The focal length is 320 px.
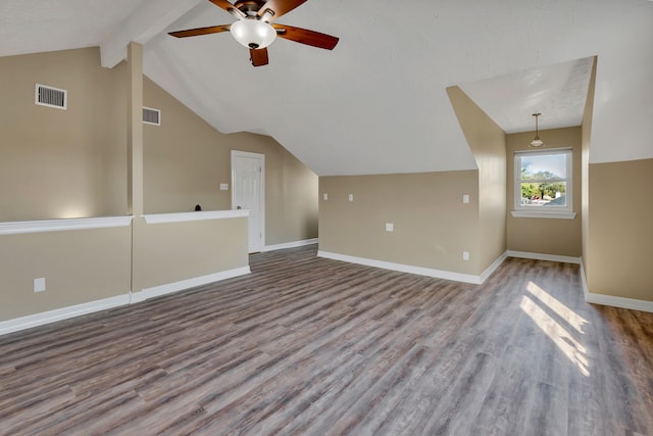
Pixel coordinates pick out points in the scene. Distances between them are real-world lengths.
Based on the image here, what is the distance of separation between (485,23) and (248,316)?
11.3 feet

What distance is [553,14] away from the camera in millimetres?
2357

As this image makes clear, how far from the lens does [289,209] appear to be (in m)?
7.57

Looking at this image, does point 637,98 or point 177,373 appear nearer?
point 177,373

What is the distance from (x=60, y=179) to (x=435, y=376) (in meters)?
4.98

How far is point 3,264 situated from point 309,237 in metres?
5.79

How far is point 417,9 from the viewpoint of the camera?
2.67 meters

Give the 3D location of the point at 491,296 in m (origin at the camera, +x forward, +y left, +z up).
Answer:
(4.03, -2.09, -1.00)

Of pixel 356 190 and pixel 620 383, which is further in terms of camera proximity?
pixel 356 190

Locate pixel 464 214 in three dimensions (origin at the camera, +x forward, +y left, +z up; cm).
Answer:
(471, -205, 5)

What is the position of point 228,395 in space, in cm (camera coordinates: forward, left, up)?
(204, 63, -114)

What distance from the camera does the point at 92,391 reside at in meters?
2.07

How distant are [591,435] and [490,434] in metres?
0.54

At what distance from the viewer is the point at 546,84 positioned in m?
3.71

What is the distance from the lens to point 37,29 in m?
3.21

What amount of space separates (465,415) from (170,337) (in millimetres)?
2436

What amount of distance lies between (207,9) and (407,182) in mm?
3633

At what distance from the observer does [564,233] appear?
605 centimetres

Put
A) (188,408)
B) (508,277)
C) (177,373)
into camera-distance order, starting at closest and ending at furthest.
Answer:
(188,408) < (177,373) < (508,277)

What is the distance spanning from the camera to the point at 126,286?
12.2ft

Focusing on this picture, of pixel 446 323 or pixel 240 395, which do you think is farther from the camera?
pixel 446 323

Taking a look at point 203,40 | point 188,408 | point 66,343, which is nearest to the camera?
point 188,408

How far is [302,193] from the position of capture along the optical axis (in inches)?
312
